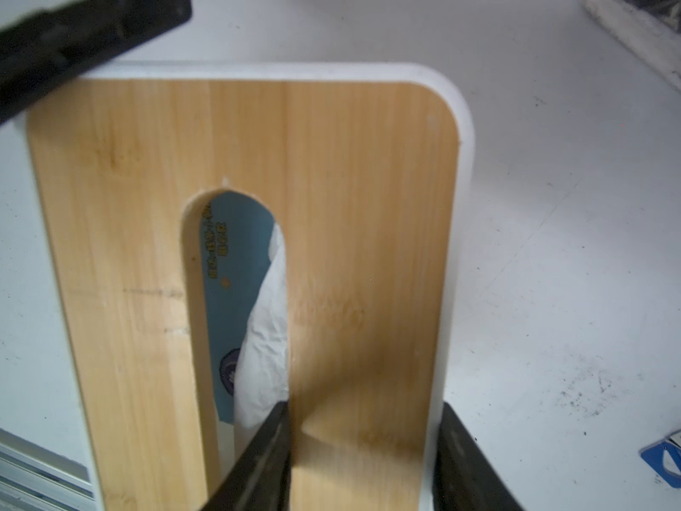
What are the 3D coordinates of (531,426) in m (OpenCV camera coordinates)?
(0.145, 0.120, 0.209)

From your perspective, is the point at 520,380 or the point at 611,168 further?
the point at 520,380

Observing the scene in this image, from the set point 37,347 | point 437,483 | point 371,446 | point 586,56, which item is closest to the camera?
point 437,483

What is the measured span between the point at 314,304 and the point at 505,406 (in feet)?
0.67

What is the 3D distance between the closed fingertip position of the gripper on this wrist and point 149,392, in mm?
68

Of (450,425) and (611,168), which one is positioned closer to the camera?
(450,425)

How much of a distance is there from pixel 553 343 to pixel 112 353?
24.1 centimetres

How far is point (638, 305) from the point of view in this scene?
17.6 cm

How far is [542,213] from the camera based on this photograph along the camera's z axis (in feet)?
0.56

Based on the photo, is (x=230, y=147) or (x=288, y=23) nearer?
(x=230, y=147)

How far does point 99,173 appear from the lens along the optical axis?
82 mm

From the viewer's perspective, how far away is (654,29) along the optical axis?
0.13 m

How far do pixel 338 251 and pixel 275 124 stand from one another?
34 millimetres

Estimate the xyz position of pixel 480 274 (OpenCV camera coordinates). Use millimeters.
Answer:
(93, 12, 185)

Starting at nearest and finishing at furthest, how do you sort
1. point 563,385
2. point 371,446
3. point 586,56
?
point 371,446 < point 586,56 < point 563,385

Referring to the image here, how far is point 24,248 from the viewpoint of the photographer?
22.6 centimetres

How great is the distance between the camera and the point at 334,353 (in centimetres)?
7.9

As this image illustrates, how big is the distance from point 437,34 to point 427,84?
126mm

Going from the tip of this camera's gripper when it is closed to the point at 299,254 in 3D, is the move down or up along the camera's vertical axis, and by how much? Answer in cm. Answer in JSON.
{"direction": "up", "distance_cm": 5.0}

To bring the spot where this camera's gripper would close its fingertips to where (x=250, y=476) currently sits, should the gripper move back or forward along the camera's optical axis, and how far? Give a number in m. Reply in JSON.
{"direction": "back", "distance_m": 0.035}

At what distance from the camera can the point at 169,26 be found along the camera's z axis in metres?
0.08

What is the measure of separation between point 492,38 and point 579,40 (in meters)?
0.05

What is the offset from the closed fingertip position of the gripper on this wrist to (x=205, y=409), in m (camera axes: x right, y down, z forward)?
(-0.050, -0.003, 0.001)

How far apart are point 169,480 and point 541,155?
8.94 inches

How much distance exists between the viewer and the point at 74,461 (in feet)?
0.92

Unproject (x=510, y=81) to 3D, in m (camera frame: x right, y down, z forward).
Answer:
(0.096, -0.092, 0.156)

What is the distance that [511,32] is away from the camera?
151 mm
